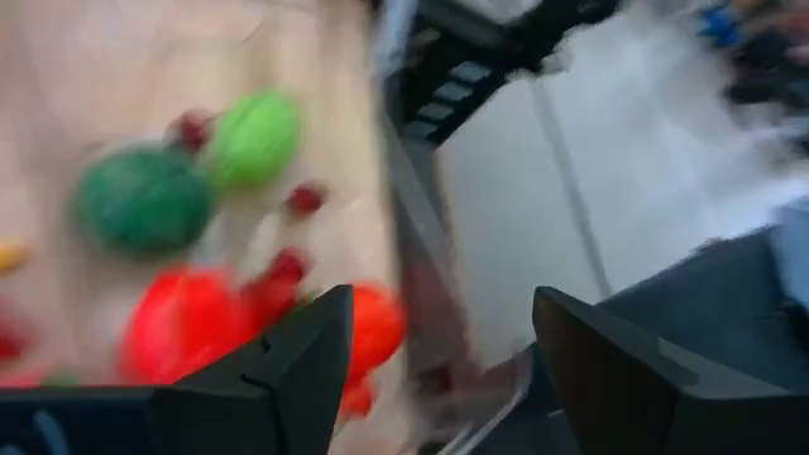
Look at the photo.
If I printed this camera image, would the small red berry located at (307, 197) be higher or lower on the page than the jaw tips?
higher
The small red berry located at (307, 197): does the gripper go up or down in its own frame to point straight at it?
down
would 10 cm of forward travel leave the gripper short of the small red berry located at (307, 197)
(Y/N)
Y
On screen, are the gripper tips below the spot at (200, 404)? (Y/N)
N
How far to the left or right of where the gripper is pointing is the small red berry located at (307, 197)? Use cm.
left by 8.2
